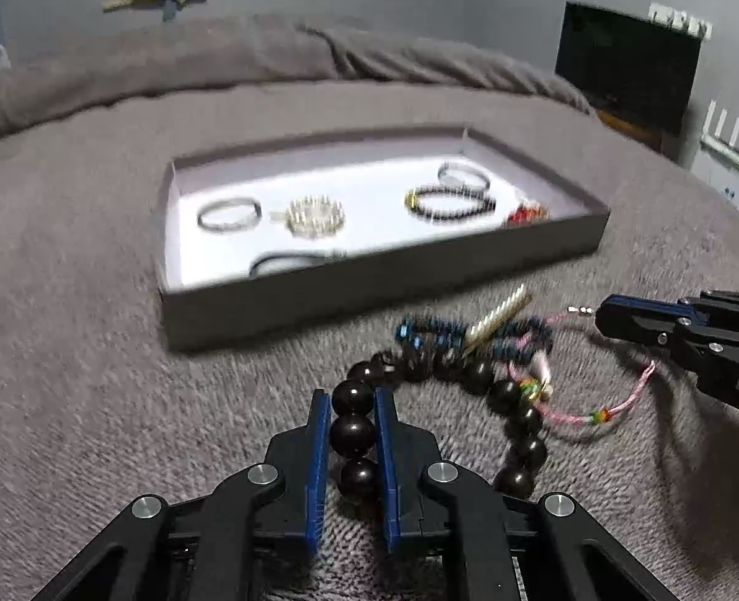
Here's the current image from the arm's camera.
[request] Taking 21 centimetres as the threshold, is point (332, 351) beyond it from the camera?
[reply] no
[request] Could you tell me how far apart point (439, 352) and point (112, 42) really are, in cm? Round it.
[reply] 119 centimetres
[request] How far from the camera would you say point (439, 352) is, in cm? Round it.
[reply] 16 centimetres
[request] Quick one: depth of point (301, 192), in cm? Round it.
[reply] 29 centimetres
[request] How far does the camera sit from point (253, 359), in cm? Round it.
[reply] 16 centimetres
